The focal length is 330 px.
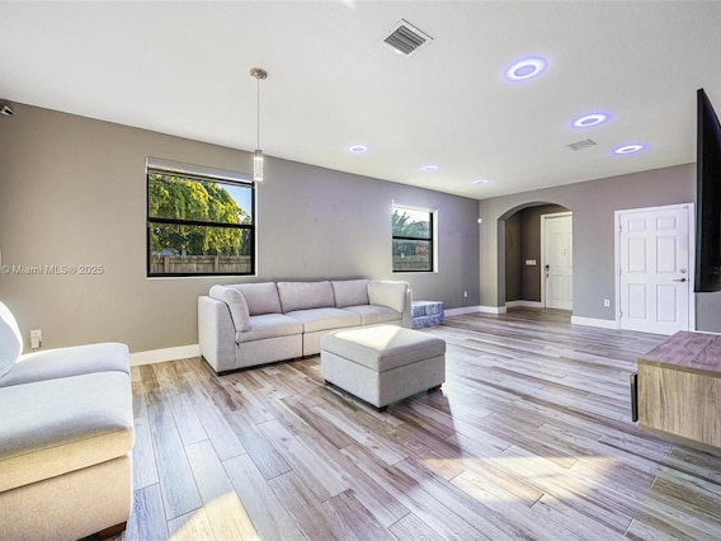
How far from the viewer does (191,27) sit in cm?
197

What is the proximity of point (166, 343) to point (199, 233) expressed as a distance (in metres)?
1.29

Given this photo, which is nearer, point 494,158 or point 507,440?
point 507,440

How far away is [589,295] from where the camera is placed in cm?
584

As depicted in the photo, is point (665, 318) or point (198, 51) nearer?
point (198, 51)

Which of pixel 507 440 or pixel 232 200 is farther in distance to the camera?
pixel 232 200

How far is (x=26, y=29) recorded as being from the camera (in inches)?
77.2

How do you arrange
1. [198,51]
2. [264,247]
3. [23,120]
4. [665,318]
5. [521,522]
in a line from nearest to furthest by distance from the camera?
[521,522], [198,51], [23,120], [264,247], [665,318]

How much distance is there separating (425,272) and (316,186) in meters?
2.78

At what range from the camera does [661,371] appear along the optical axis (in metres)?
1.89

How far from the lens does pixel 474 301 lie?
7288 millimetres

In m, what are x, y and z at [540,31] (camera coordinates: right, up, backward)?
(1.08, 1.45, -2.06)

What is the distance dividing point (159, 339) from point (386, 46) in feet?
11.4

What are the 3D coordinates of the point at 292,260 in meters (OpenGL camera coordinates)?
(-0.94, 0.13, -4.52)

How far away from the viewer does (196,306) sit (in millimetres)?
3744

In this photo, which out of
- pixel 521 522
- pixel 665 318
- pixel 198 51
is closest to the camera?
pixel 521 522

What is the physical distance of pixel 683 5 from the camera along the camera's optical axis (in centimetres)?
190

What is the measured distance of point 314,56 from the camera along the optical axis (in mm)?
2257

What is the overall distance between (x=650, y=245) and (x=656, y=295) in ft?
2.45

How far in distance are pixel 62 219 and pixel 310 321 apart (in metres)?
2.57

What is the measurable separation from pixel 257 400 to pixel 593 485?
213cm

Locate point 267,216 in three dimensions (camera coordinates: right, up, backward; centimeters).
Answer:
(-122, 70, -425)

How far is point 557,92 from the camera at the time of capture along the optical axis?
280 centimetres
